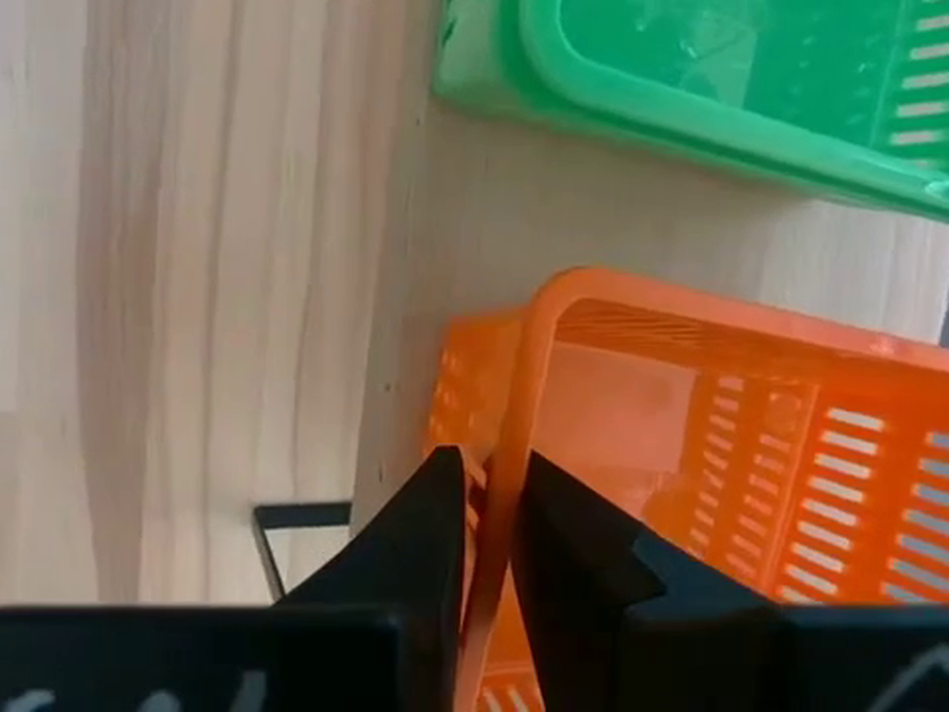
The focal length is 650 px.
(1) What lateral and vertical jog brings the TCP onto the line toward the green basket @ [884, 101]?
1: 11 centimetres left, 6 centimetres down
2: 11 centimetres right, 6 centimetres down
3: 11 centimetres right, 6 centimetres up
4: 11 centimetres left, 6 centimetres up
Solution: 3
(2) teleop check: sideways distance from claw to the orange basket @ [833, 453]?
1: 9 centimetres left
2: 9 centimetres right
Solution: 2
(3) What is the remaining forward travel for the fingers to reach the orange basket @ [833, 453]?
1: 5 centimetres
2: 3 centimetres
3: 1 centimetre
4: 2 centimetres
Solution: 1
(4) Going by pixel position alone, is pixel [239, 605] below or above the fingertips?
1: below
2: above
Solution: 1
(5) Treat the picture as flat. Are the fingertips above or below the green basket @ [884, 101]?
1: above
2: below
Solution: 2
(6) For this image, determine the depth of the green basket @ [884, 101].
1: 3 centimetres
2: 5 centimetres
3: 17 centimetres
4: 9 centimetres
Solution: 3
